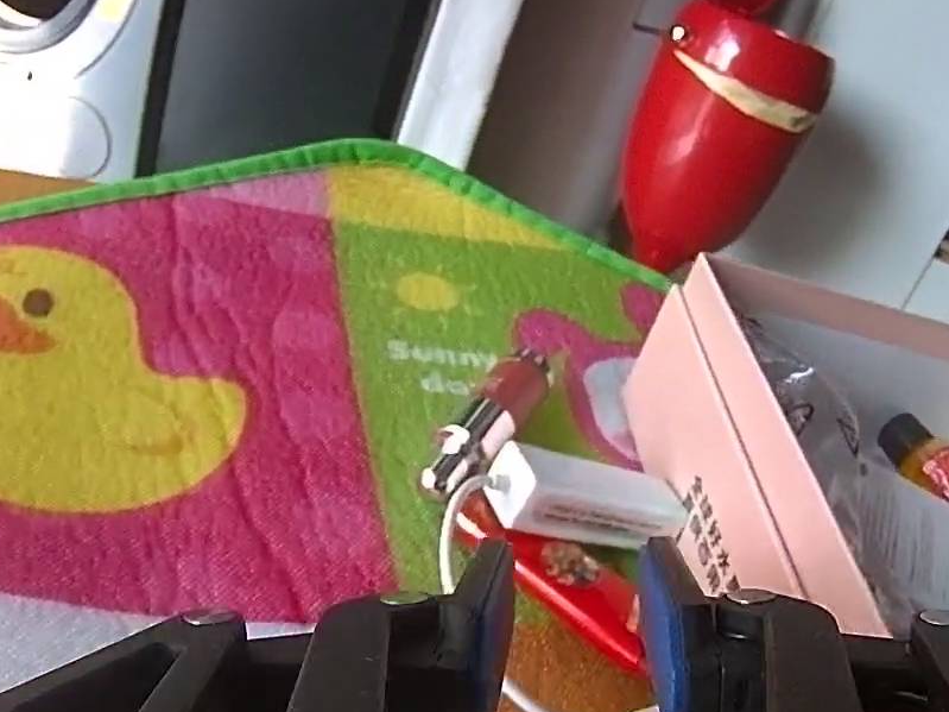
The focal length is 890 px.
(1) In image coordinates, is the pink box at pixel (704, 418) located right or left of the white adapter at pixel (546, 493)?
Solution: Right.
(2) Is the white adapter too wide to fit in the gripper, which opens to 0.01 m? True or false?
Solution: True.
